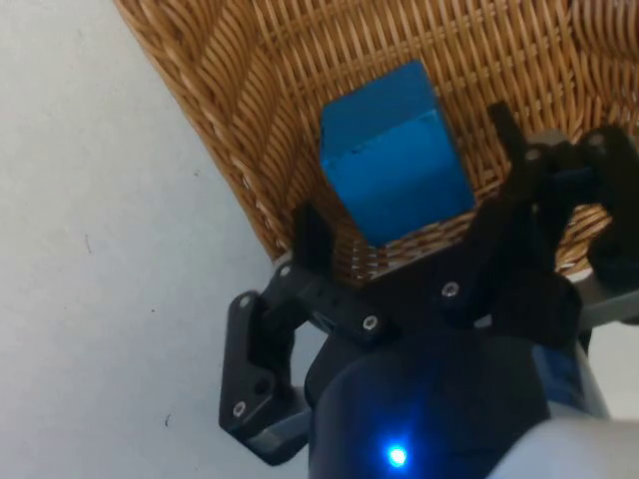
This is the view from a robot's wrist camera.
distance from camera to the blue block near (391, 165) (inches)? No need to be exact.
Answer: About 9 in
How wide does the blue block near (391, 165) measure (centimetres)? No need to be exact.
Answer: About 5 cm
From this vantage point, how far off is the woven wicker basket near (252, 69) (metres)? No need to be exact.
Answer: About 0.26 m
